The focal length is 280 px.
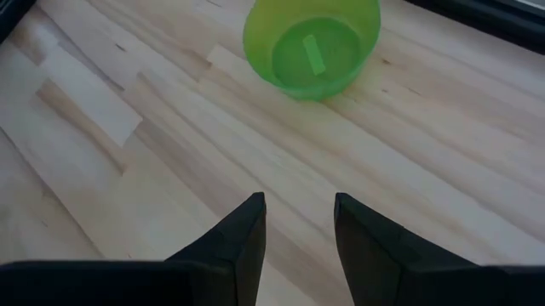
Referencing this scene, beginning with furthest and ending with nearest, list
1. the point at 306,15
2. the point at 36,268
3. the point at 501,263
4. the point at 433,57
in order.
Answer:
the point at 306,15
the point at 433,57
the point at 501,263
the point at 36,268

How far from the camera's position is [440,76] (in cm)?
24.3

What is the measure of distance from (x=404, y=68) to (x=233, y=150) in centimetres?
17.8

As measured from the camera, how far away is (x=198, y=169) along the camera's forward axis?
0.28 m

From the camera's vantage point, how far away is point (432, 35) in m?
0.25

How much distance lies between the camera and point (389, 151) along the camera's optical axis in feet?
0.79

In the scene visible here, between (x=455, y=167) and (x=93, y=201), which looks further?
(x=93, y=201)

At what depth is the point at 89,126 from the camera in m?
0.33

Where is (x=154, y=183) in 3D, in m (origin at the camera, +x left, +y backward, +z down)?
(0.125, -0.290, 0.030)

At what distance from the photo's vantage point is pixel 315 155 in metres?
0.26

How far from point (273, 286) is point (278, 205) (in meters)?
0.07

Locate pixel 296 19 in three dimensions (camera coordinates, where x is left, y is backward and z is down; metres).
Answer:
(-0.024, -0.292, -0.142)

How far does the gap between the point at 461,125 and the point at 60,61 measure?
481mm

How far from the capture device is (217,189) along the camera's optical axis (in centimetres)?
27.1

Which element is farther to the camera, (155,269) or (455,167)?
(455,167)

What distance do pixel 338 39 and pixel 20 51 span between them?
0.45 m

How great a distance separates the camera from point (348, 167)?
245mm

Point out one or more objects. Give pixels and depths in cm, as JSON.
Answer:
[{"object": "small green bowl", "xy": [311, 42], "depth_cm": 28.2}]
